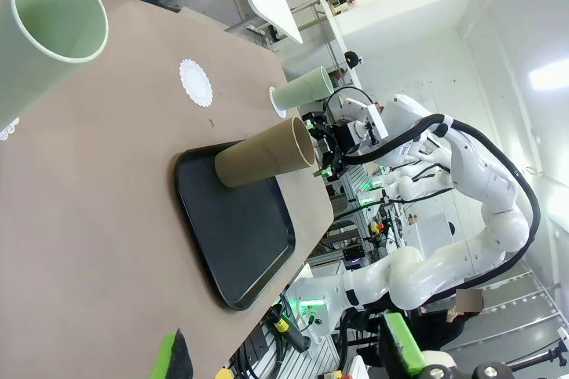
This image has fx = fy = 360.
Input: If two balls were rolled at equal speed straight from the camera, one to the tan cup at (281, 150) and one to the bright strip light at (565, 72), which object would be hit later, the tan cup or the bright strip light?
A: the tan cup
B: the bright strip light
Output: B
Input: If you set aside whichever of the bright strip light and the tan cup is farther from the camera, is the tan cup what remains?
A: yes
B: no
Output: A
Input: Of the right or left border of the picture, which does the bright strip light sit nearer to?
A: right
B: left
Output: A
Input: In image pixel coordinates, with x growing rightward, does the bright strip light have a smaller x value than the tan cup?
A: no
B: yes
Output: A
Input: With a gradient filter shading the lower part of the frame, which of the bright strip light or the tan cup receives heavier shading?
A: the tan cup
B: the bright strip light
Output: A
